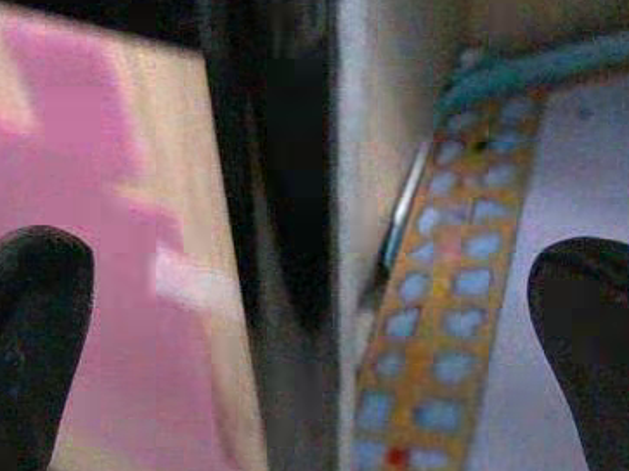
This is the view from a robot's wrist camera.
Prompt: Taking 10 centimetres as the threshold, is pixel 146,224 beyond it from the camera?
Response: yep

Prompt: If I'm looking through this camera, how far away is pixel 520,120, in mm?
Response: 561 millimetres

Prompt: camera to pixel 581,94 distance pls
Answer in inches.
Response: 21.5 inches

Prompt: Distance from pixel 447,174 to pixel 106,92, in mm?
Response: 403 millimetres

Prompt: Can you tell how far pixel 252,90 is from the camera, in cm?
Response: 16.4 centimetres

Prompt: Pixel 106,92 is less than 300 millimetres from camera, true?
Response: yep

